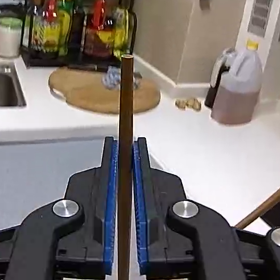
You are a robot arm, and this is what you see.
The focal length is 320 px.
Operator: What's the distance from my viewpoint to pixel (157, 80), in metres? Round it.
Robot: 1.06 m
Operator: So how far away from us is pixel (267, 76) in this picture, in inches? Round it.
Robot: 38 in
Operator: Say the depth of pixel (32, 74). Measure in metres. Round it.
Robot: 0.98 m
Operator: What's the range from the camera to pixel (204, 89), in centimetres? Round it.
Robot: 102 cm
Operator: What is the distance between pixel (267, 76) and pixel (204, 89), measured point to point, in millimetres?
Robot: 218 mm
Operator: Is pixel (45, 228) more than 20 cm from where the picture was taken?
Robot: no
